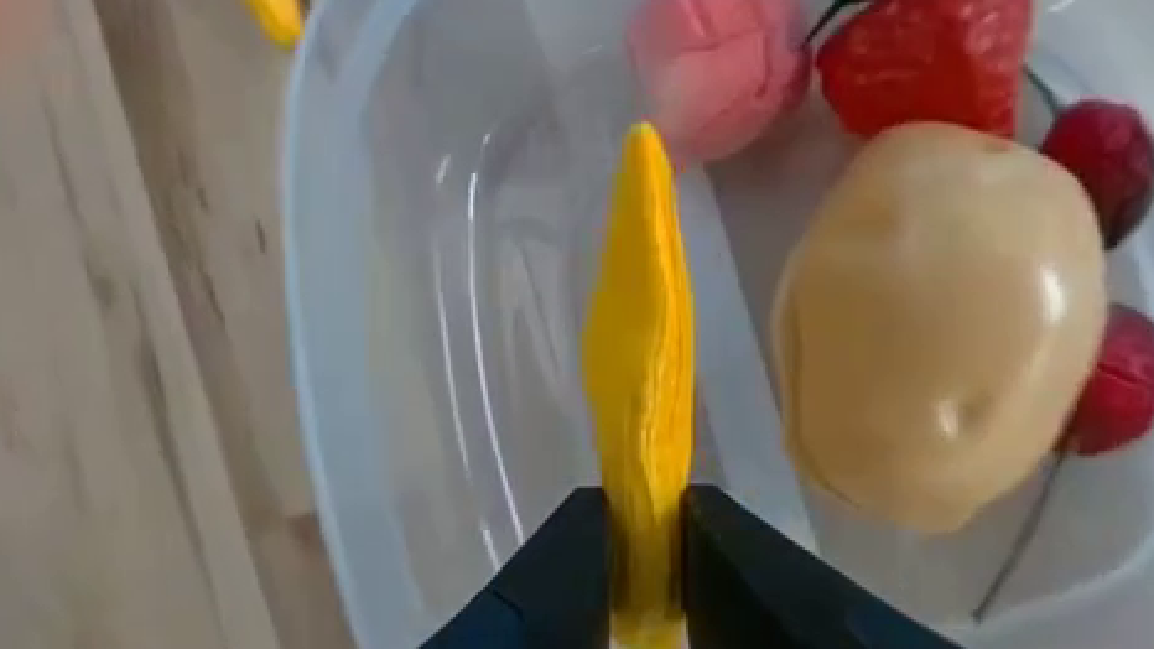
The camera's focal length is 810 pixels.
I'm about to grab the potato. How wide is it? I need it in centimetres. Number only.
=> 4.3
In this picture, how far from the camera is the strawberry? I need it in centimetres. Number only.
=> 11.6
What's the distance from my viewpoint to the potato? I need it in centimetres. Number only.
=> 10.4
